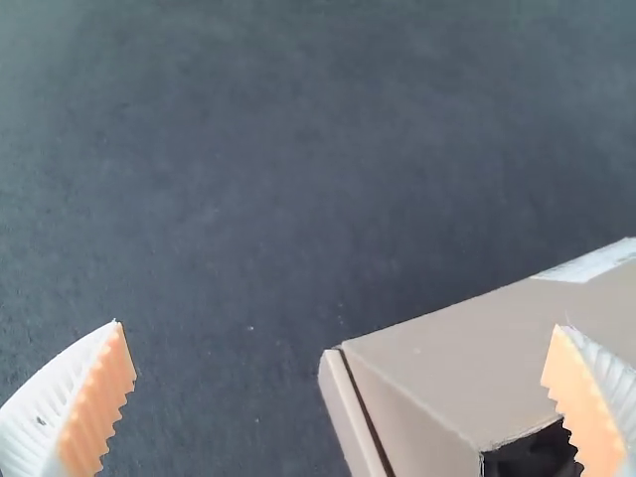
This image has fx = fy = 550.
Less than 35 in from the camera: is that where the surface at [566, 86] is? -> yes
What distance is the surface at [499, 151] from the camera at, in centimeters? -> 37.9
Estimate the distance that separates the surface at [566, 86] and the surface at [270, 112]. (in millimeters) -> 251
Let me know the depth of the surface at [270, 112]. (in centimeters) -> 37.3
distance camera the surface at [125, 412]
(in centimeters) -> 28.2
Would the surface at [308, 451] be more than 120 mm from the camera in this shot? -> yes
